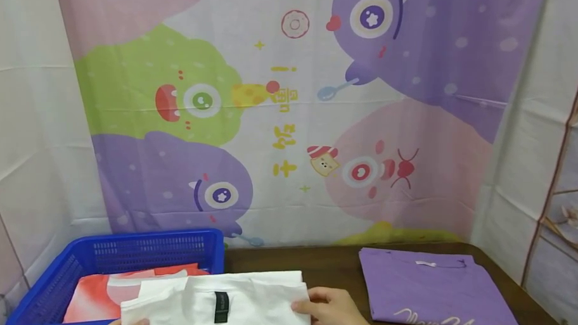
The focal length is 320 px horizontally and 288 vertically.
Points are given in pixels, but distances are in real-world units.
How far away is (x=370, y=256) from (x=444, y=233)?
261mm

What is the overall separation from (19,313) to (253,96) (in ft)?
1.980

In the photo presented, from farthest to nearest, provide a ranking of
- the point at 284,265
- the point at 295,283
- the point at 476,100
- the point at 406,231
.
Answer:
the point at 406,231 > the point at 284,265 > the point at 476,100 > the point at 295,283

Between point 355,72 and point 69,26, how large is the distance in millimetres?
589

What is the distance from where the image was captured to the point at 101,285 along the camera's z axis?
0.670 meters

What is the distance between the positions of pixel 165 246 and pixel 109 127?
339 millimetres

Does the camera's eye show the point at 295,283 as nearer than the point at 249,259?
Yes

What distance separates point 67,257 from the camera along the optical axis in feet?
2.108

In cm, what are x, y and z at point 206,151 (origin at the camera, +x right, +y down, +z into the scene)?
(-19.1, -2.7, 72.6)

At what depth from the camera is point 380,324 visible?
2.090 ft

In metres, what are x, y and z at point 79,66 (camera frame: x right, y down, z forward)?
(-0.435, -0.222, 0.627)

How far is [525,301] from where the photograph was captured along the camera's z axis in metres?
0.706

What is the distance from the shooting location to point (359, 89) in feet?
2.311

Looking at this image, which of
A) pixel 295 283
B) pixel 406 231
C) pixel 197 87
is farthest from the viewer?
pixel 406 231

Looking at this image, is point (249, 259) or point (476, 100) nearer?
point (476, 100)

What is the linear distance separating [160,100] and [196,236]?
1.187 ft

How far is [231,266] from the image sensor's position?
76.9 centimetres

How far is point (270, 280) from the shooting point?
0.473m

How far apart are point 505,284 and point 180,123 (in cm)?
80.8

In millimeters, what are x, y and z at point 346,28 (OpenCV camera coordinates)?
(114, -298, 646)

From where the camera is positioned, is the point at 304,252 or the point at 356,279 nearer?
the point at 356,279

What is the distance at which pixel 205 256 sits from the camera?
0.732m

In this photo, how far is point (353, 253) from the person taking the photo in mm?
882
